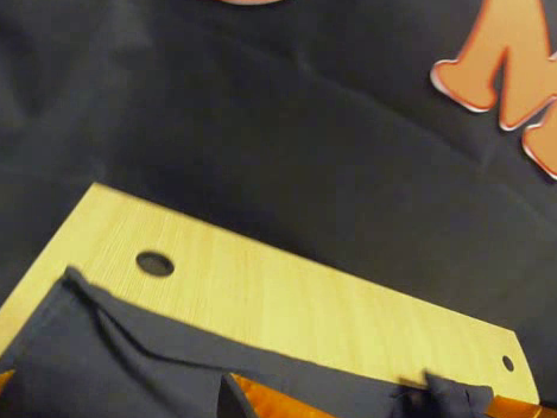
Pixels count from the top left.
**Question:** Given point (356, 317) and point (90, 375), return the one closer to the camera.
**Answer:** point (90, 375)

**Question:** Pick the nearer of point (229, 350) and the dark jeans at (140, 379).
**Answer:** dark jeans at (140, 379)

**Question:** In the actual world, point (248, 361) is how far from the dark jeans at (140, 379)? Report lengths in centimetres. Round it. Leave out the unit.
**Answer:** 13

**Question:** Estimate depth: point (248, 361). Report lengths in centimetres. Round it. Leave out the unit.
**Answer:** 41

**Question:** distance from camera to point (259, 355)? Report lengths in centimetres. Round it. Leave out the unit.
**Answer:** 42

